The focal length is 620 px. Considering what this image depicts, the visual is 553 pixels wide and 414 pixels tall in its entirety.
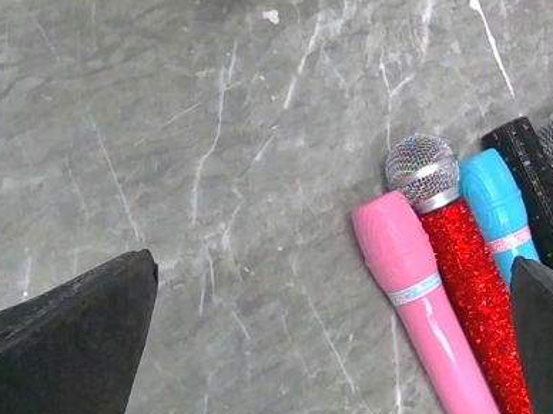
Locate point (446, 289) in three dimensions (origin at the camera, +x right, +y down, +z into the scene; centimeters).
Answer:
(11.7, 5.7, 41.1)

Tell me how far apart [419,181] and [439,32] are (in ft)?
0.497

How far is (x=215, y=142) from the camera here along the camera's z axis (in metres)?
0.414

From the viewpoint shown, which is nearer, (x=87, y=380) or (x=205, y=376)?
(x=87, y=380)

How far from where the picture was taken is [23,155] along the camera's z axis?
384mm

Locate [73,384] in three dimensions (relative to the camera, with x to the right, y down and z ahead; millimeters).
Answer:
(-35, 31, 113)

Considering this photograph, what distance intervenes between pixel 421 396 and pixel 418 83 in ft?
0.759

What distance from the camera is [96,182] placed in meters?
0.391

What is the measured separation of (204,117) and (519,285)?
30.8cm

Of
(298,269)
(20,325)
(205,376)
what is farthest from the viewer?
(298,269)

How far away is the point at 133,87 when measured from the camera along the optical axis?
1.338 ft

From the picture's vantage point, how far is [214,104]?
0.419 meters

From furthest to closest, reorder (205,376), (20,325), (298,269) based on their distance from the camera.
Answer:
(298,269)
(205,376)
(20,325)

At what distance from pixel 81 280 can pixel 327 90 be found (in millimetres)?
340

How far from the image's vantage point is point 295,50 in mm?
443

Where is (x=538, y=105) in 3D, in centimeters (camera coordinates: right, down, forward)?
(21.9, -8.5, 49.0)

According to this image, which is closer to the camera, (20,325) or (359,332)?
(20,325)

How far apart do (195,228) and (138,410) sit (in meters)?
0.113

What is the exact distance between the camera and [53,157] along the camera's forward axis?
1.271 ft

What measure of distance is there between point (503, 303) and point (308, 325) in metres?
0.135

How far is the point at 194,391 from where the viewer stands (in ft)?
1.252

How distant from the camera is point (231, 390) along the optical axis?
38.7 centimetres

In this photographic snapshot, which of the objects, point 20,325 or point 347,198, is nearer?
point 20,325
